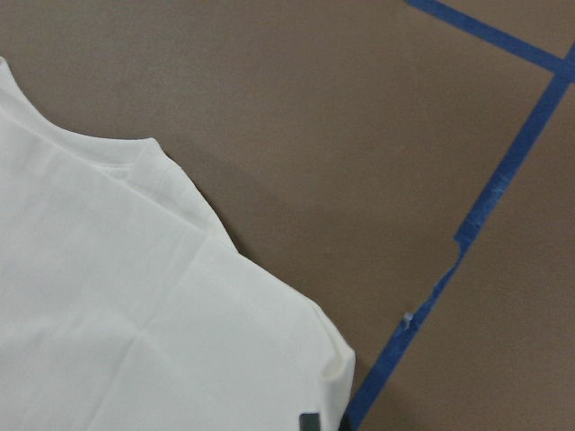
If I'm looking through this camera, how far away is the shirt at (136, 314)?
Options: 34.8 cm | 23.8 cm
23.8 cm

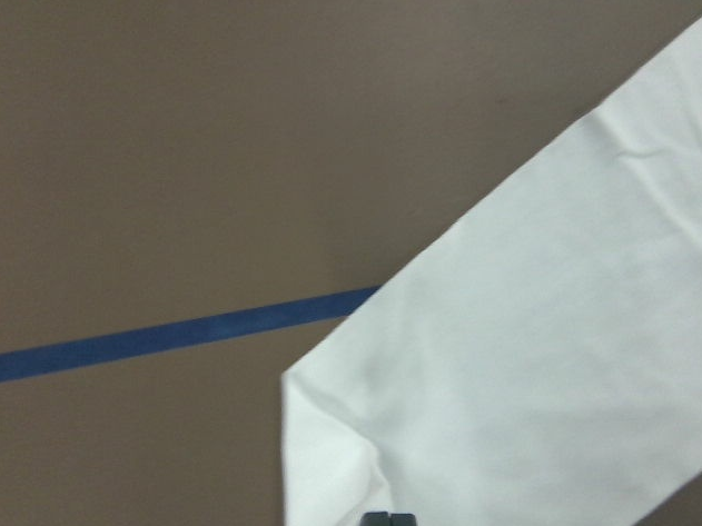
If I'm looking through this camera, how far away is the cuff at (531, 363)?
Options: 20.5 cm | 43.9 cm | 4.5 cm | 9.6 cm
20.5 cm

